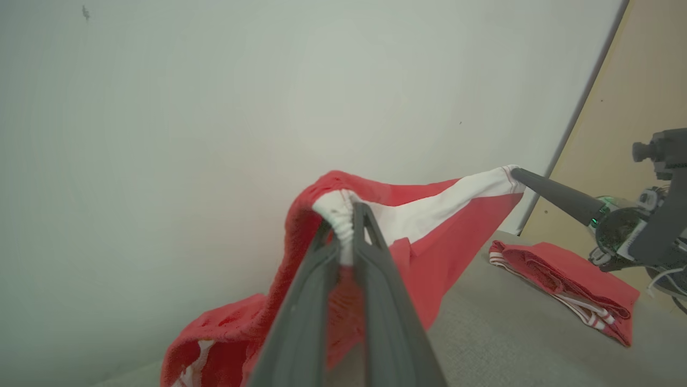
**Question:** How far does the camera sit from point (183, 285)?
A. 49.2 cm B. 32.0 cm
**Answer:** B.

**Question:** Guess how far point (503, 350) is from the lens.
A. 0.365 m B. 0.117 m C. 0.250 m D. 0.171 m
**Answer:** C.

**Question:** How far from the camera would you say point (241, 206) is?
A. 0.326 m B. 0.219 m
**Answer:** A.

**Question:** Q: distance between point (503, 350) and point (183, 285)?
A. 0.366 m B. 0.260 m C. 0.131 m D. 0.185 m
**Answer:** A.

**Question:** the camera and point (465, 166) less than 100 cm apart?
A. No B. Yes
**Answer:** B.

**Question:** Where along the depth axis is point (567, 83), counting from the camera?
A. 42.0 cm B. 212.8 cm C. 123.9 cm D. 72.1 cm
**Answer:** D.

